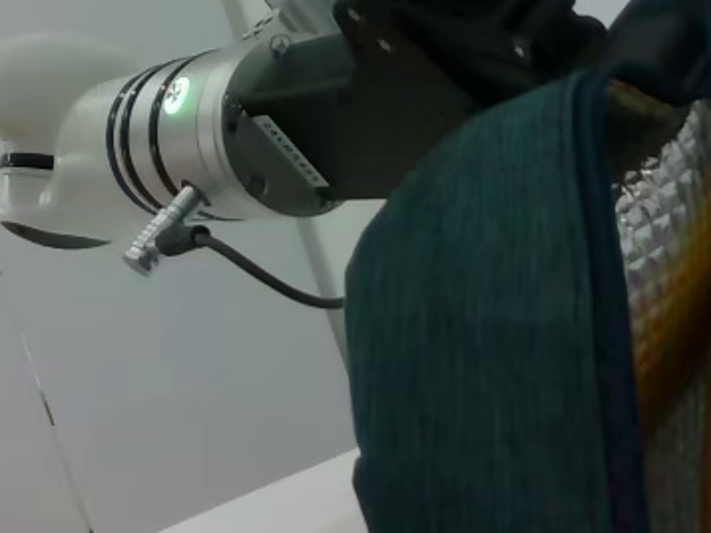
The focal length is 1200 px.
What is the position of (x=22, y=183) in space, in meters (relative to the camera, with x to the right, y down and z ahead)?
(-0.134, -0.033, 0.482)

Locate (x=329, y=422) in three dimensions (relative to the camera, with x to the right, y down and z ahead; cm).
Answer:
(-3.1, 18.8, 146.0)

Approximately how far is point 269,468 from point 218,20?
53.4 centimetres

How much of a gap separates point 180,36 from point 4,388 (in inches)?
17.65

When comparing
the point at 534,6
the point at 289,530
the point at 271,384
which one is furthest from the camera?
the point at 271,384

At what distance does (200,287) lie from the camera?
4.596ft

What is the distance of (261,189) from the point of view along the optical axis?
375mm

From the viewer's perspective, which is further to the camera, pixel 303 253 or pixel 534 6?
pixel 303 253

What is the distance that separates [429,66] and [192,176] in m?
0.126

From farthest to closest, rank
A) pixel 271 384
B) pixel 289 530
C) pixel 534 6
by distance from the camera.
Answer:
1. pixel 271 384
2. pixel 289 530
3. pixel 534 6

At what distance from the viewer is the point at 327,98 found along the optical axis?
33.0 centimetres

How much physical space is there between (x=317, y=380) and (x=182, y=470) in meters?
0.190

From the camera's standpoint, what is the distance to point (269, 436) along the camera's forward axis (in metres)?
1.444

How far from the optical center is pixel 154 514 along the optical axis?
55.95 inches

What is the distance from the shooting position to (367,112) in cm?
32.3

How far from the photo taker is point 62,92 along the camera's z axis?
472 mm

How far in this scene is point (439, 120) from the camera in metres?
0.308

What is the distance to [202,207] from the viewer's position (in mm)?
401

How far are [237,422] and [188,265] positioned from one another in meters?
0.198

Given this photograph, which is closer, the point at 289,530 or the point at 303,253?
the point at 289,530

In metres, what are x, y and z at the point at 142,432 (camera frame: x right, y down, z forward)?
(-0.248, 0.193, 1.405)

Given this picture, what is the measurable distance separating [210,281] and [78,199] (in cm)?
94.8
